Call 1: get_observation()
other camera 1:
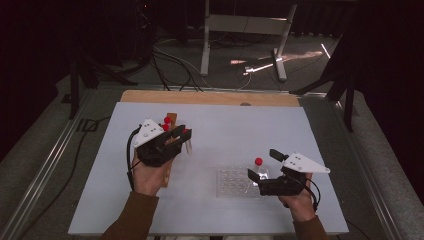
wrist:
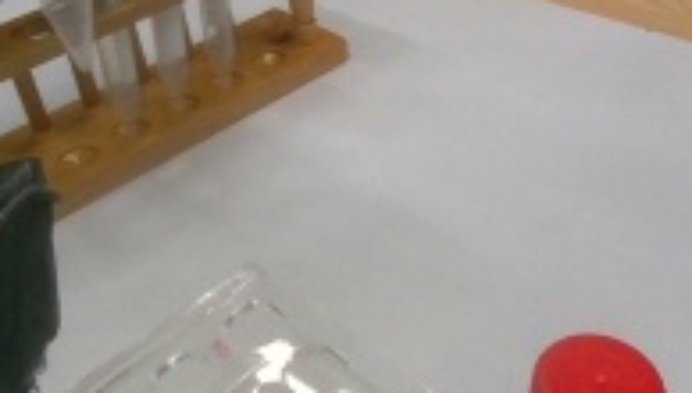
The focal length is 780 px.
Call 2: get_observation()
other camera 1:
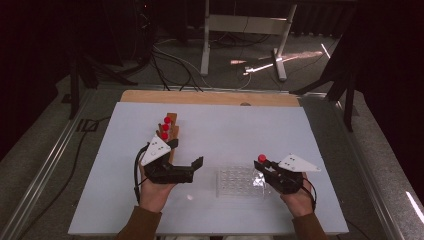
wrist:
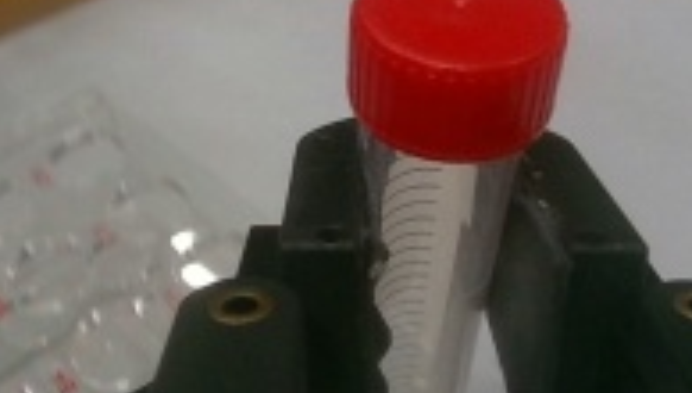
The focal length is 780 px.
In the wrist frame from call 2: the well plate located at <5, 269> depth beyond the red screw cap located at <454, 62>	0.189 metres
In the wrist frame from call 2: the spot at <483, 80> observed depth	0.056 metres
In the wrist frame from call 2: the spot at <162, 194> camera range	0.269 metres
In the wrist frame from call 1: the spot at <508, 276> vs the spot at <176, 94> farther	the spot at <176, 94>
